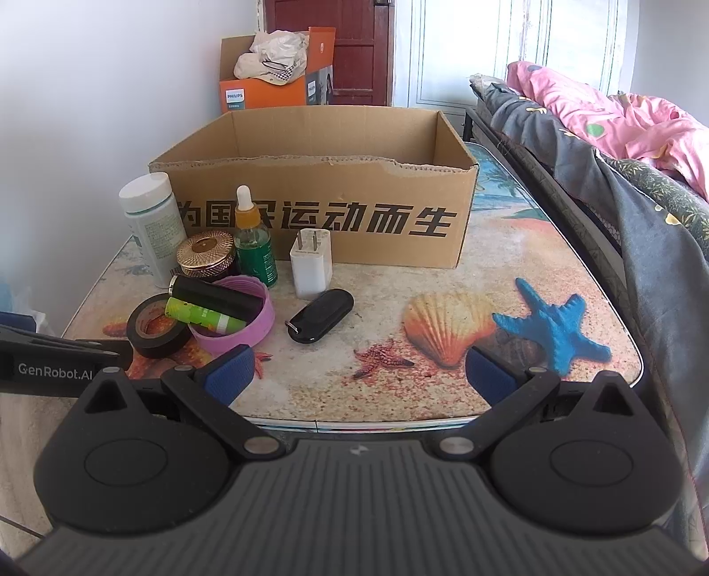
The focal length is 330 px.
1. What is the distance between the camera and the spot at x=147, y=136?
roughly 0.964 meters
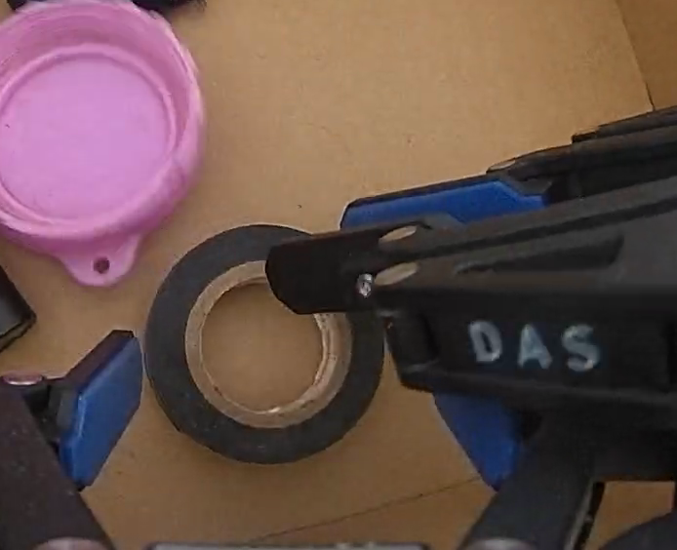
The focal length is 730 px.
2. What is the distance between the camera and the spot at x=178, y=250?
roughly 0.211 meters
